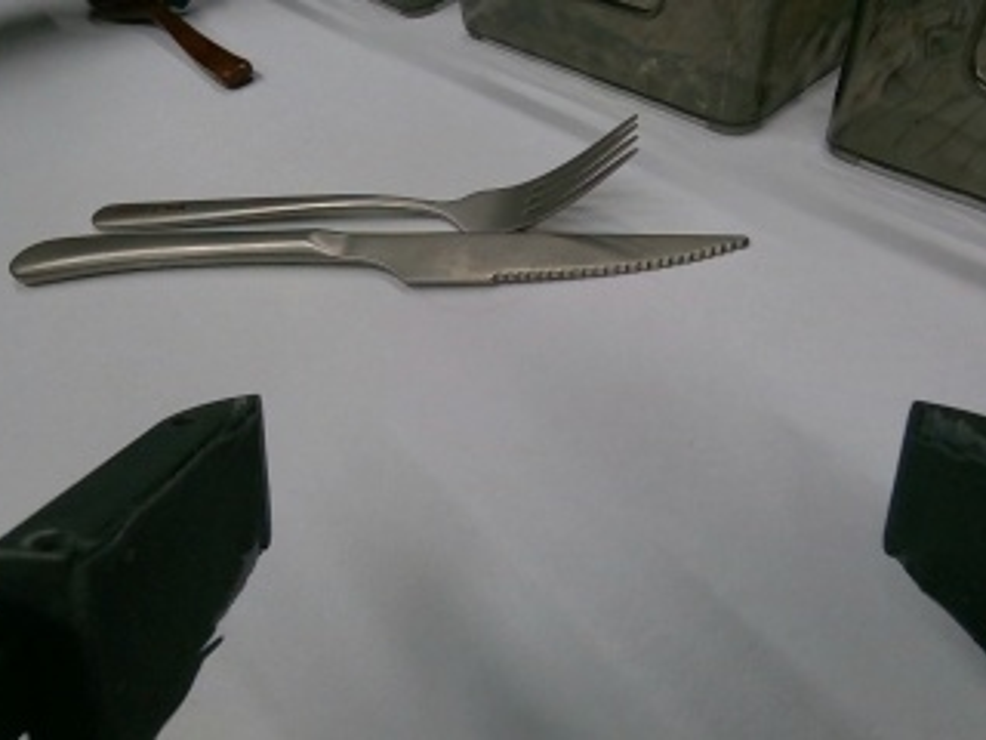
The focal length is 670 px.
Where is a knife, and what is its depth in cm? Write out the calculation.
Position in the image: (442, 257)
Edges: (13, 259), (697, 259)
Size in the image = 697 − 13 = 684 px
Actual size ≈ 21.8 cm
Depth = focal length × actual size / size in the image = 670 × 21.8 / 684 = 21.4 cm
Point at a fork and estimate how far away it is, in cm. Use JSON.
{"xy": [506, 208], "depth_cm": 20.4}
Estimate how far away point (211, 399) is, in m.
0.175
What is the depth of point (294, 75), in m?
0.292
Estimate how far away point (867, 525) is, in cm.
13.1
